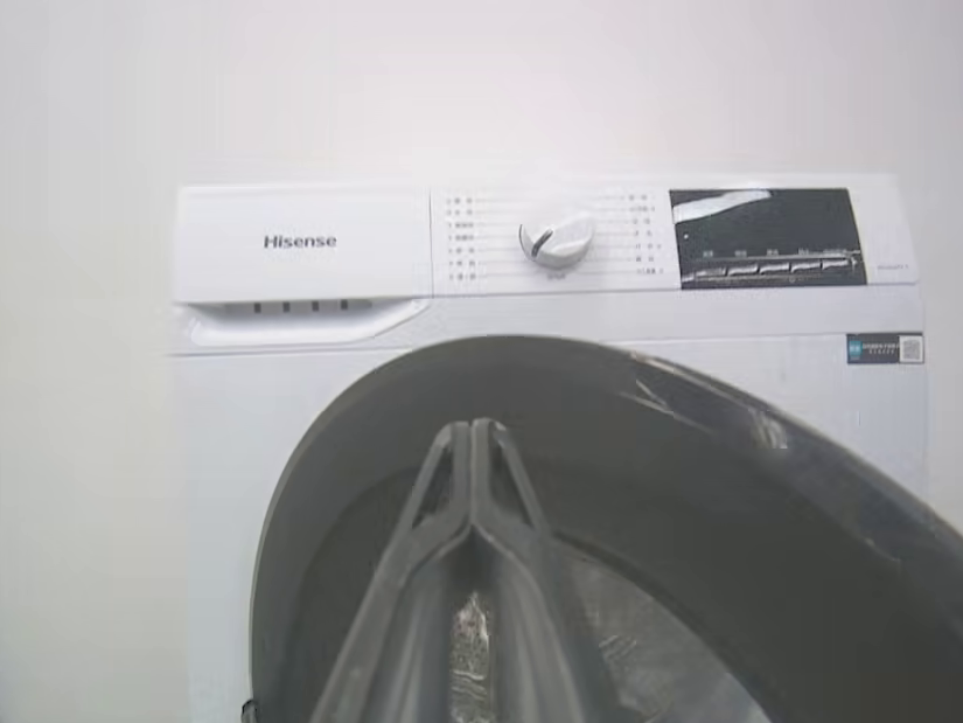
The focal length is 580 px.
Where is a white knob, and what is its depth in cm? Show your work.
Location: (557, 235)
Edges: (520, 238), (592, 238)
Apparent size = 592 - 520 = 72 px
Actual size ≈ 5.4 cm
Distance from the camera = focal length * actual size / apparent size = 580 * 5.4 / 72 = 43.5 cm
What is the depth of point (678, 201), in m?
0.458
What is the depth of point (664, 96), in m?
1.031
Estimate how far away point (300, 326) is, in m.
0.427
